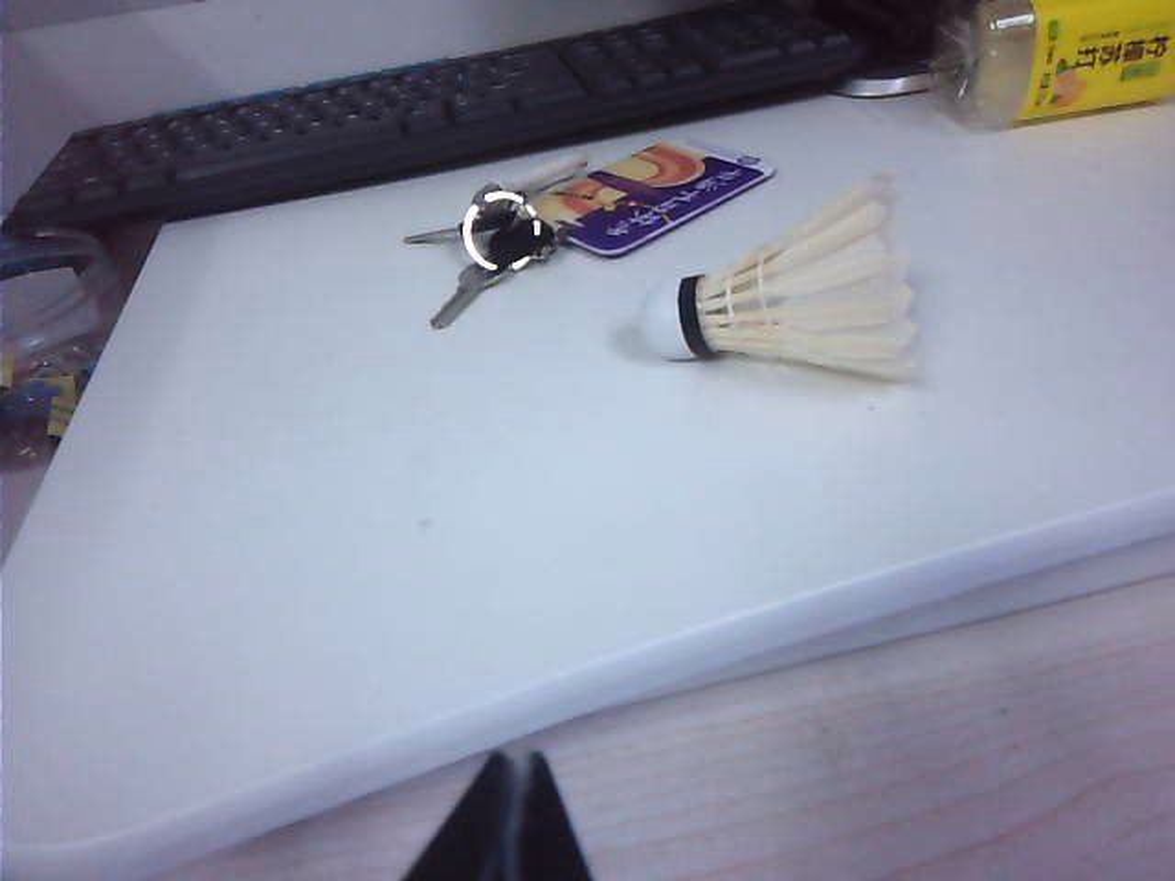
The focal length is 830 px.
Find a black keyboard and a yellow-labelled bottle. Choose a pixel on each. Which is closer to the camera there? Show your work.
Black keyboard: at (267, 147), depth: about 41.9 cm
Yellow-labelled bottle: at (1014, 59), depth: about 37.9 cm
Depths: 37.9 < 41.9
Closer: yellow-labelled bottle
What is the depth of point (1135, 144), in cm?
37.4
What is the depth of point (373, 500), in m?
0.243
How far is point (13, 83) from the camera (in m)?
0.491
